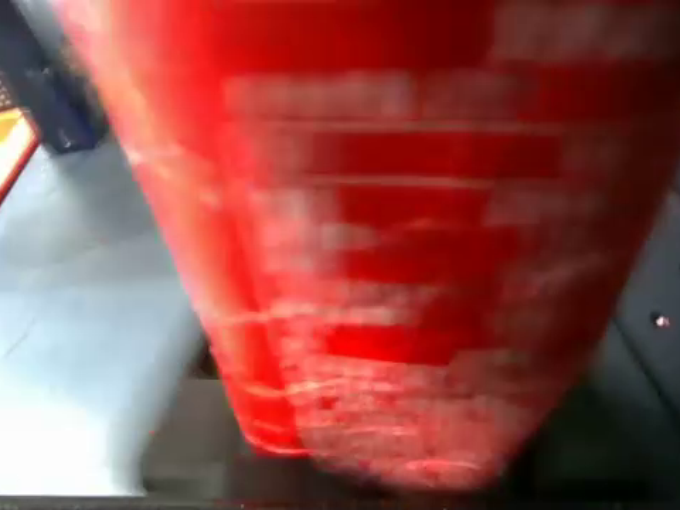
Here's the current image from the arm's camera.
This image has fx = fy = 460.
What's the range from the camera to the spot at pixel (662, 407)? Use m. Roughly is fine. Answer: 0.15 meters
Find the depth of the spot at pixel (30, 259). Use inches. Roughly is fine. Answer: 9 inches
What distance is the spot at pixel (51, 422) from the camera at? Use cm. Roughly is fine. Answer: 18 centimeters
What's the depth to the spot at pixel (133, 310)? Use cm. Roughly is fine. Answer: 21 centimeters
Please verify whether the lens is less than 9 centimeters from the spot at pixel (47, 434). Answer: nope
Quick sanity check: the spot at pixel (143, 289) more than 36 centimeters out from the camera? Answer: nope
